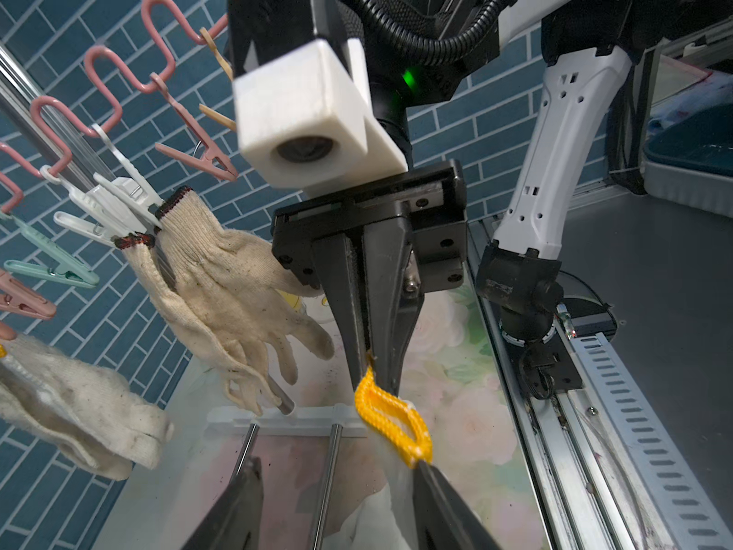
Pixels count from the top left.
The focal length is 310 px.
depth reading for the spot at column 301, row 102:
7.6 centimeters
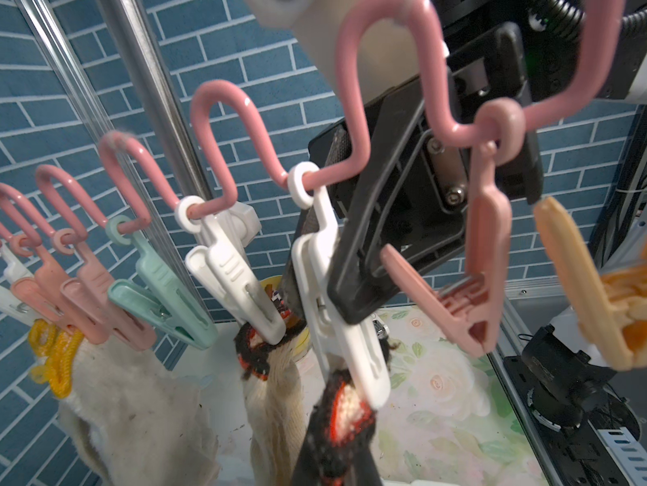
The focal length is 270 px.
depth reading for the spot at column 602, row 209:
56.8 centimeters
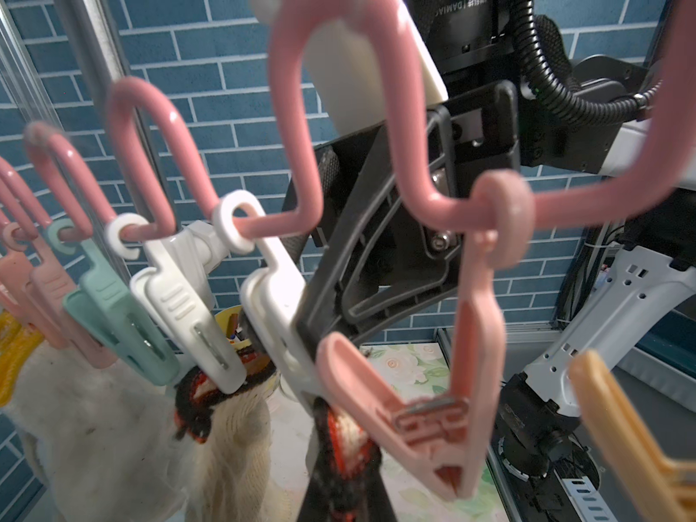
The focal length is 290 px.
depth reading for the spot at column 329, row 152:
12.8 centimeters
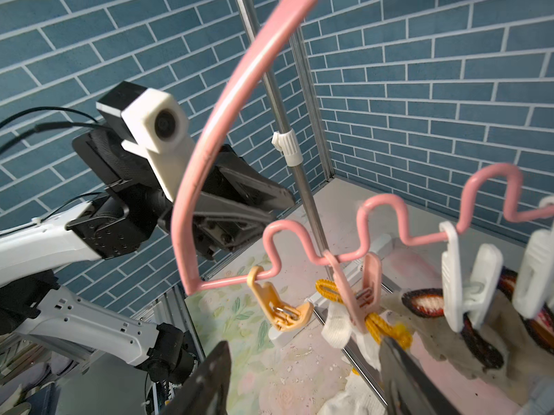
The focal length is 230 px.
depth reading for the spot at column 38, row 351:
78.5 centimeters
